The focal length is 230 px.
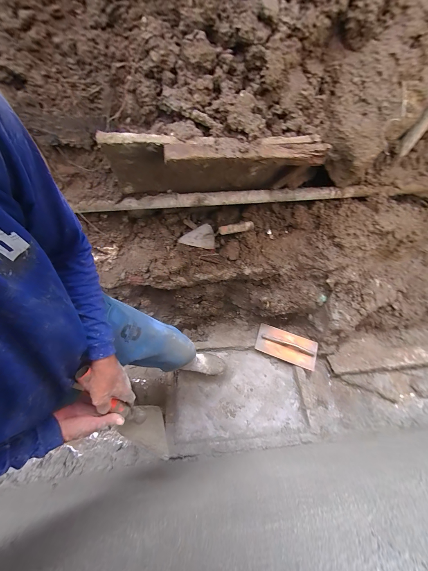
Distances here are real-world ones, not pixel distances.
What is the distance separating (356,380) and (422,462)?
724 mm

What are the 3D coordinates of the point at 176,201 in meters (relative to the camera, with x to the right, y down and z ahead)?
(-0.139, -0.310, 0.845)

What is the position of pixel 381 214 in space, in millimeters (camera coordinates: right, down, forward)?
(692, -291, 941)

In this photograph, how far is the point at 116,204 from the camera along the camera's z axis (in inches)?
32.39

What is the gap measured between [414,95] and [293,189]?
0.381 meters

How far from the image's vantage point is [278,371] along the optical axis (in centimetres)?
123.6

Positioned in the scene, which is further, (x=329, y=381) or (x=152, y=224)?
(x=329, y=381)

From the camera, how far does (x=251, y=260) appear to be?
3.298 ft

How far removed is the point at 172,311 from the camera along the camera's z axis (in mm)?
1177

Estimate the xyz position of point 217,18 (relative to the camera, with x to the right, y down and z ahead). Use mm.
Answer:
(8, -583, 498)

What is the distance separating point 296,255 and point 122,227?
75.9 cm

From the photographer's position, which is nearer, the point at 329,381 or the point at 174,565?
the point at 174,565

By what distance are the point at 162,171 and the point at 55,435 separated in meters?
0.710

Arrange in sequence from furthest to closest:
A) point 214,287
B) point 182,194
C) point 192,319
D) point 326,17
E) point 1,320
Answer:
point 192,319, point 214,287, point 182,194, point 326,17, point 1,320

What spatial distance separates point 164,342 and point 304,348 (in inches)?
34.15

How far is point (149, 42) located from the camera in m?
0.536

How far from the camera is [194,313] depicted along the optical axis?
117.1 cm

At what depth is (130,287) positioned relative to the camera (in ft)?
3.316

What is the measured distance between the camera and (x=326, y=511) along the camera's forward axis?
15.36 inches

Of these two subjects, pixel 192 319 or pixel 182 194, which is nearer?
pixel 182 194

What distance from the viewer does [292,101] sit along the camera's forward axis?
1.853 feet

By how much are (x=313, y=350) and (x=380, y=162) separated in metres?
0.897

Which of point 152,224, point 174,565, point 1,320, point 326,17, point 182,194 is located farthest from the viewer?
point 152,224
